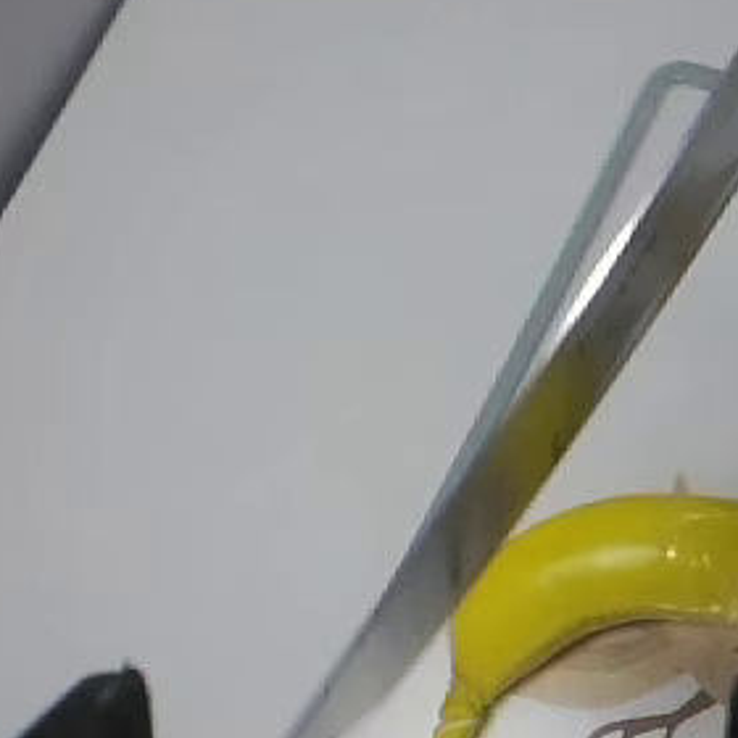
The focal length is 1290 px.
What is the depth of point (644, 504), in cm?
35.0
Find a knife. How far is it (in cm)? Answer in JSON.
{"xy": [575, 341], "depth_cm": 40.2}
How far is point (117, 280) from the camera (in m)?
0.47
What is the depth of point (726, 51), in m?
0.41
